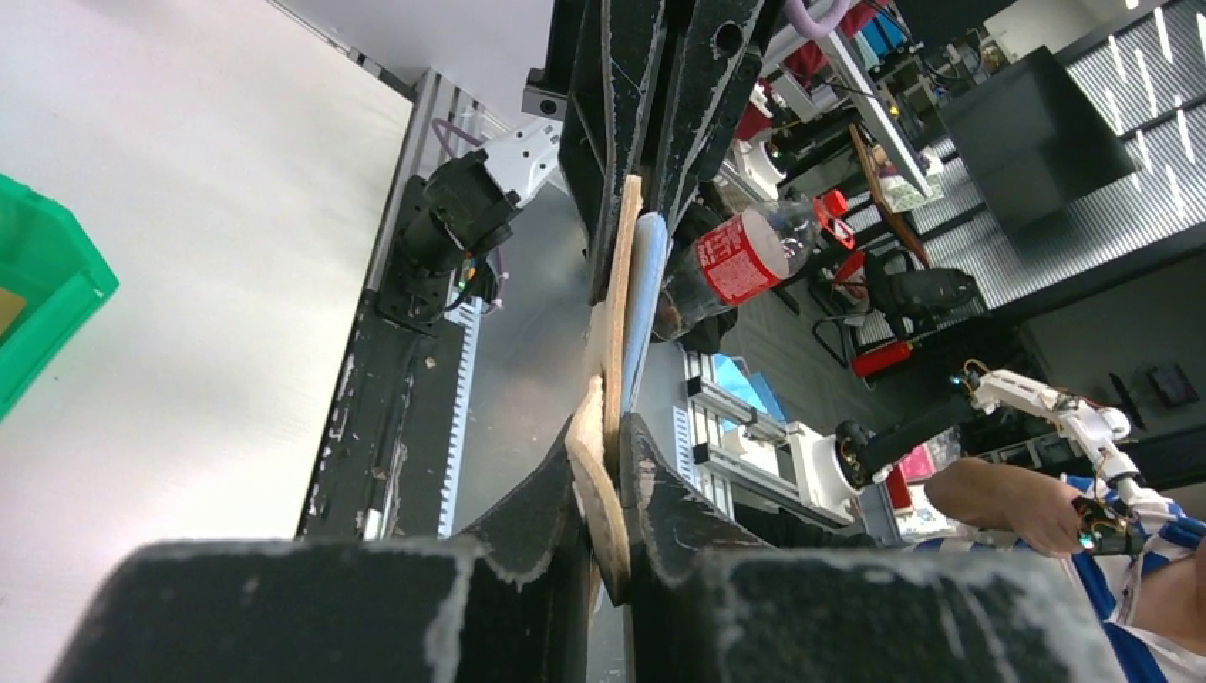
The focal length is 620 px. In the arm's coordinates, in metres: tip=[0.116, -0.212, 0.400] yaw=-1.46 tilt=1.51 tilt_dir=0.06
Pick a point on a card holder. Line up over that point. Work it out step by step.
Card holder: at (623, 271)
Spot straight below the gripper: (177, 637)
Offset right in the picture ~ -0.018 m, after correcting for the viewing angle (in raw pixels, the point is right of the landing spot)
Offset up in the picture ~ 0.021 m
Picture right, in the arm's axes = (cos(yaw), sin(yaw)) = (cos(-1.46), sin(-1.46)) = (0.111, -0.994)
Picture up, in the arm's axes = (-sin(yaw), cos(yaw)) = (0.994, 0.111)
Move = offset right * picture right + offset up * picture up = -0.018 * (0.111, -0.994) + 0.021 * (0.994, 0.111) = (0.019, 0.020) m
Target = tip + move = (0.116, -0.212) + (0.019, 0.020) = (0.135, -0.192) m
Distance to move = sqrt(0.019**2 + 0.020**2) = 0.028 m
Lined up already (within 0.02 m)? 0.028 >= 0.02, so no
